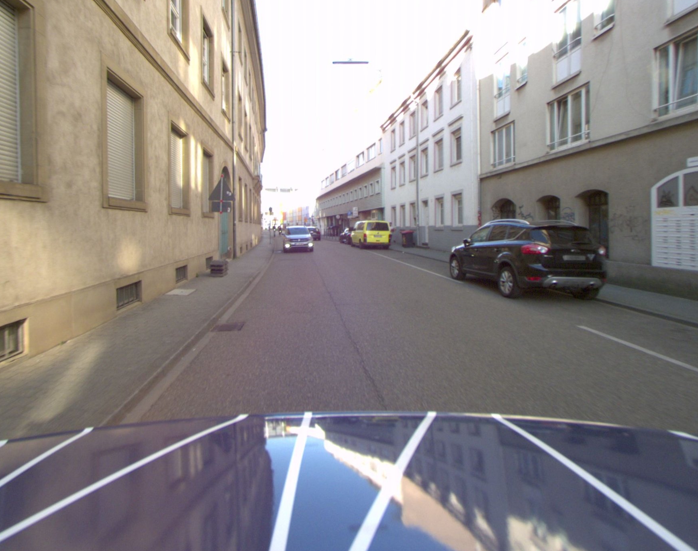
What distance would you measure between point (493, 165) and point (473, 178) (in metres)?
1.54

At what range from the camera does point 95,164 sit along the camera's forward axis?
4.89 meters

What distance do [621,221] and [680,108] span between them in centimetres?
261

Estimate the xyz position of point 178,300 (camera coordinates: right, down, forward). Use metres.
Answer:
(-3.80, 0.54, 7.77)

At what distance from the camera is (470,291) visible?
9.63 metres

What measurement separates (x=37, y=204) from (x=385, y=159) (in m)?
29.0

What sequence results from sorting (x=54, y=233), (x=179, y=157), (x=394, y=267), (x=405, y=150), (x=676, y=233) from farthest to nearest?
(x=405, y=150)
(x=394, y=267)
(x=179, y=157)
(x=676, y=233)
(x=54, y=233)

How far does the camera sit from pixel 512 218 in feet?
48.9

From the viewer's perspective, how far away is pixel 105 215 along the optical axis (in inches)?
205

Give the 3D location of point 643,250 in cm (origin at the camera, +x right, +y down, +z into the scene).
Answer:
(638, -64, 885)

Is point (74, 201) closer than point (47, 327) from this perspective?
No

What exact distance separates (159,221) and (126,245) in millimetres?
1566

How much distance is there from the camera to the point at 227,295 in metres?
8.64

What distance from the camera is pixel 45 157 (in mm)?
3893

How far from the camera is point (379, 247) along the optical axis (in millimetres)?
26940

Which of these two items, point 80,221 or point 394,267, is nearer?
point 80,221

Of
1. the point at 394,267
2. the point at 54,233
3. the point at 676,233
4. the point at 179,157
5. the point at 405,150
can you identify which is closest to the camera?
the point at 54,233

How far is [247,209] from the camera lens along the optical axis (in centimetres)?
2115

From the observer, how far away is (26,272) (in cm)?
373

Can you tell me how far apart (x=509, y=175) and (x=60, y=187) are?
1364 cm

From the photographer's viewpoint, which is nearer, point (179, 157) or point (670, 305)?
point (670, 305)

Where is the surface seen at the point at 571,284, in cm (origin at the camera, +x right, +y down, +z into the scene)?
(401, 10, 731)

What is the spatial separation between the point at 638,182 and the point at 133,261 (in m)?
10.8
